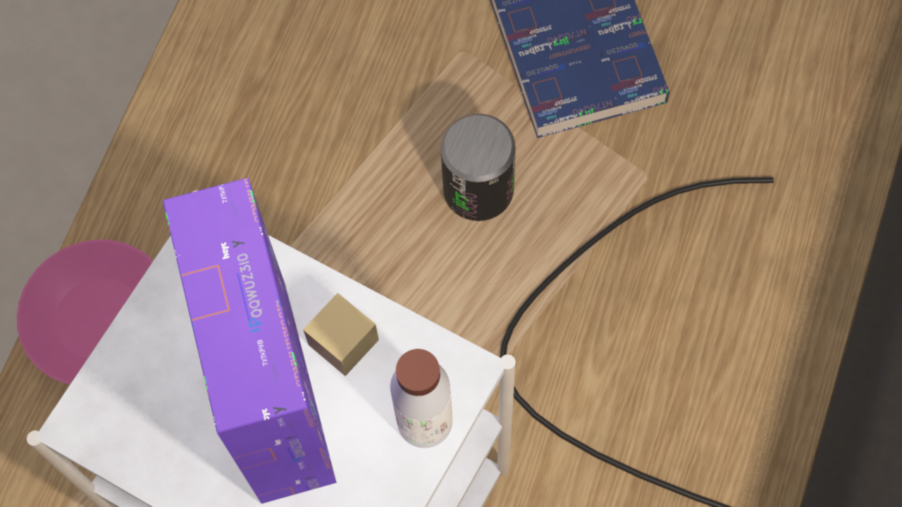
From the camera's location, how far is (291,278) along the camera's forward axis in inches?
48.60

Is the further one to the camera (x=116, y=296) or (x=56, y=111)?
(x=56, y=111)

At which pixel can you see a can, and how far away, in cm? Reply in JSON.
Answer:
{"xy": [478, 167], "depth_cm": 153.7}

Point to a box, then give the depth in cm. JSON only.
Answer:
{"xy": [248, 341], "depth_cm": 99.7}

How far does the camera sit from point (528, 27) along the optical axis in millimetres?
1687

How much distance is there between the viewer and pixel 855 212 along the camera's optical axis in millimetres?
1631

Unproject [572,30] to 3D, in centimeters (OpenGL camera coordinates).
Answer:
(13.0, 23.9, -168.4)

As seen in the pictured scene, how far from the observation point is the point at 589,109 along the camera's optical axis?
1.650m

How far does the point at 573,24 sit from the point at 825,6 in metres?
0.280

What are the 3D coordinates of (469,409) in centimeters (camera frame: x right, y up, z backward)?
(1.4, -11.8, -119.3)

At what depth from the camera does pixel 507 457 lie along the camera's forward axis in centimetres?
147.1

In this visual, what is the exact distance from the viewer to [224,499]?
1.172 meters

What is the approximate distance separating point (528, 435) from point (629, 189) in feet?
0.938

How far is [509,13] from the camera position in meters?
1.694

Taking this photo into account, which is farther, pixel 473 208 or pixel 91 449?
pixel 473 208

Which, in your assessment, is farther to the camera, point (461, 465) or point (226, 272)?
point (461, 465)

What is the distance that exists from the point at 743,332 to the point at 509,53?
0.393 metres

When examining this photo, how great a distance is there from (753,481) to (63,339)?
27.69 inches

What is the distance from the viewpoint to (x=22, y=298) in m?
1.591
